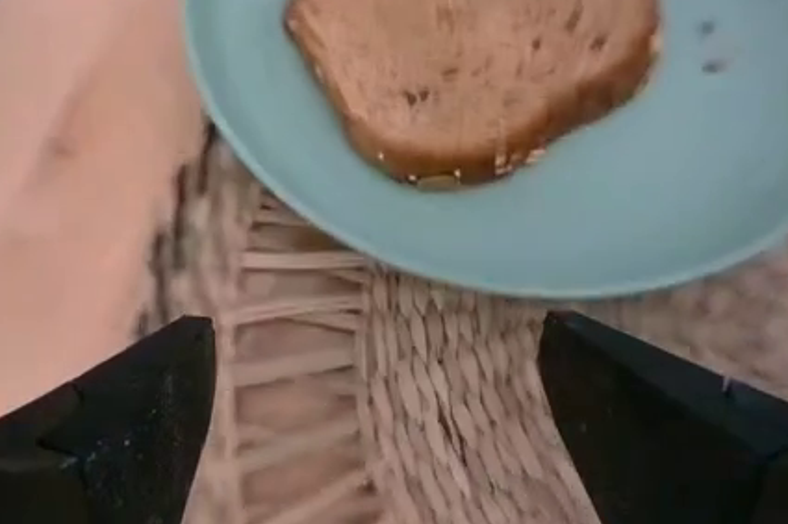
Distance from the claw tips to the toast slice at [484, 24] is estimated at 11.0 centimeters.
